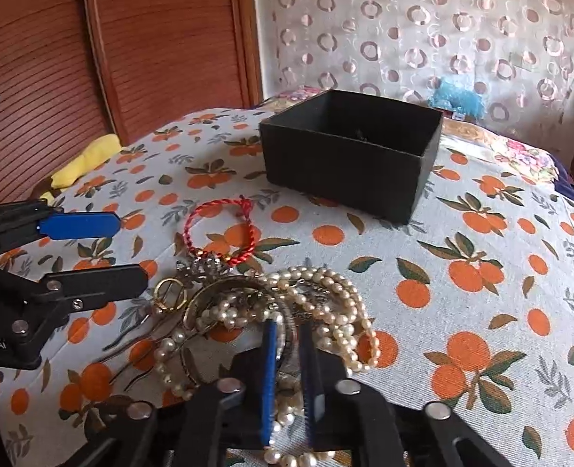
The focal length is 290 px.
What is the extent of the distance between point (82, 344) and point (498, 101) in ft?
7.233

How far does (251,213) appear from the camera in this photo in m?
0.224

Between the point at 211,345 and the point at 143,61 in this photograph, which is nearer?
the point at 211,345

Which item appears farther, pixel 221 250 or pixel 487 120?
pixel 487 120

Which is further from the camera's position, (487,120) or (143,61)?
(487,120)

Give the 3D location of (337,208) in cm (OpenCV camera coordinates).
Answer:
(3.8, -1.9, 21.9)

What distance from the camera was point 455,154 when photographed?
0.281 metres

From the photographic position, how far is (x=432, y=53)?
147.5 centimetres

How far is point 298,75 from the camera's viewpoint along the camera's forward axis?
2.035 metres

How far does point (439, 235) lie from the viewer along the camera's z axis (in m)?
0.190

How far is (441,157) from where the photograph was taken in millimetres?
277

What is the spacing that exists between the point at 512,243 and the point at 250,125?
33.5cm

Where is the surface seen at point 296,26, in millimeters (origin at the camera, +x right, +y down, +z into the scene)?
(68, -1558, 1770)

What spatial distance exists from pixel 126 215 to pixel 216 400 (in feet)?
0.745

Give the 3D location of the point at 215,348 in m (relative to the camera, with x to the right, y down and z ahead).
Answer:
(-0.038, 0.059, 0.140)

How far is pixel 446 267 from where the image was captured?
0.167 metres

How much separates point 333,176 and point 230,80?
1.215 m

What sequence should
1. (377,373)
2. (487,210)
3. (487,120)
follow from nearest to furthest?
(377,373) → (487,210) → (487,120)

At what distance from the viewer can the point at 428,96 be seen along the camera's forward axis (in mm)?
1683

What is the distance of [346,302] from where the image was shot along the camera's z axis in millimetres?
151

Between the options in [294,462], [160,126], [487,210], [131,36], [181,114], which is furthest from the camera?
[181,114]

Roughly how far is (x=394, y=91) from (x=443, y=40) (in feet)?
1.794

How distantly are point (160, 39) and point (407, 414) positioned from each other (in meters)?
1.141
